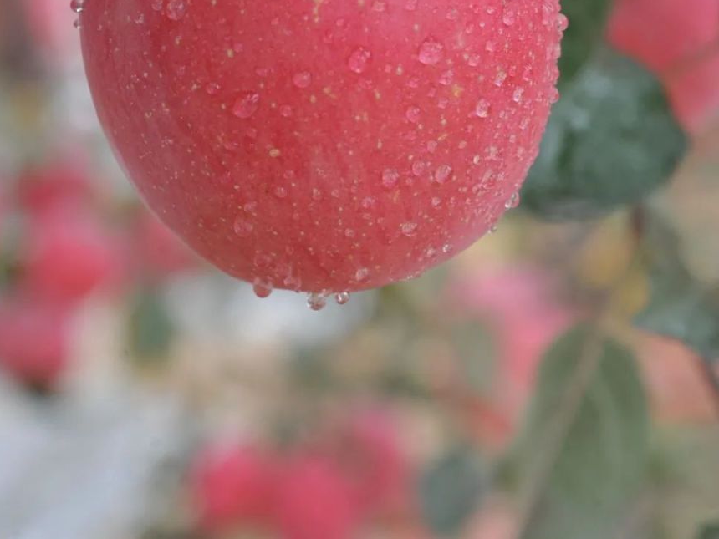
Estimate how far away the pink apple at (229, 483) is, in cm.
224.5
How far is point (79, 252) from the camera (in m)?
2.24
